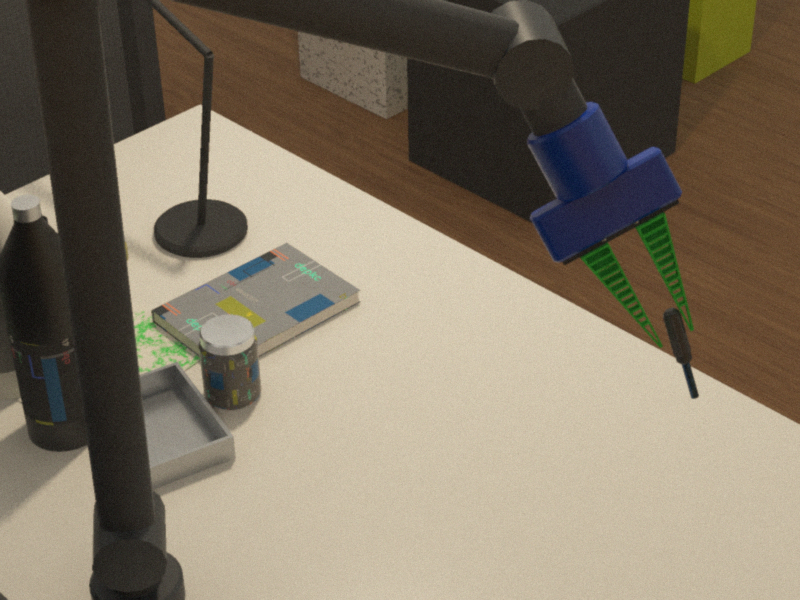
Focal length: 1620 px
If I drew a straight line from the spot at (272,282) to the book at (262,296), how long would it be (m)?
Looks like 0.03 m.
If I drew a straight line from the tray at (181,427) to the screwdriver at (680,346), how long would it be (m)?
Looks like 0.62 m.
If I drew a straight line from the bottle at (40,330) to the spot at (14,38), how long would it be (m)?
Looks like 0.85 m.
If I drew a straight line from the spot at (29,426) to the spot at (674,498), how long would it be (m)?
Looks like 0.73 m.
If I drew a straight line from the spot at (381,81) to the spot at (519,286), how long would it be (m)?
Looks like 1.60 m.
